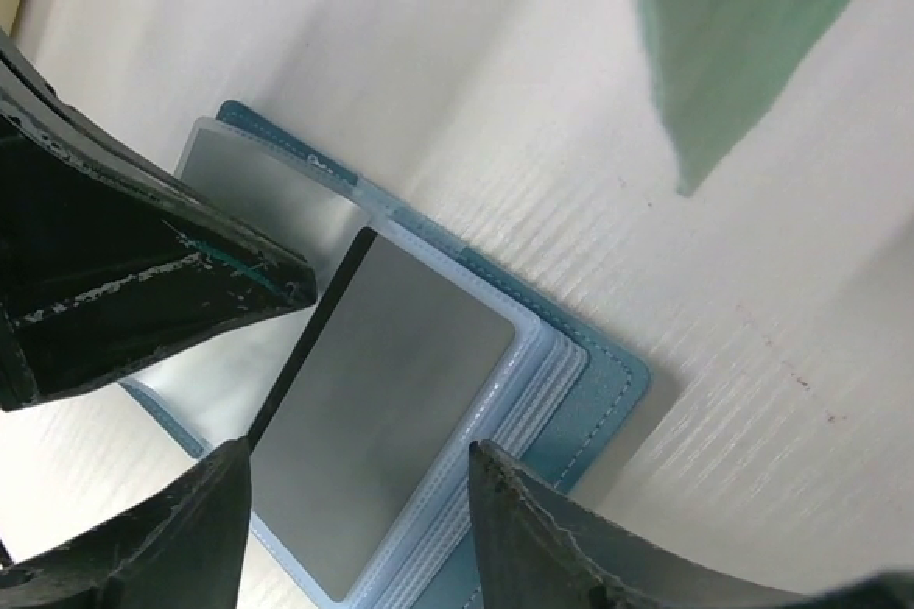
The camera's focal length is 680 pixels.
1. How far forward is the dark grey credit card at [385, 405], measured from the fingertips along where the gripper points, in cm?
2.5 centimeters forward.
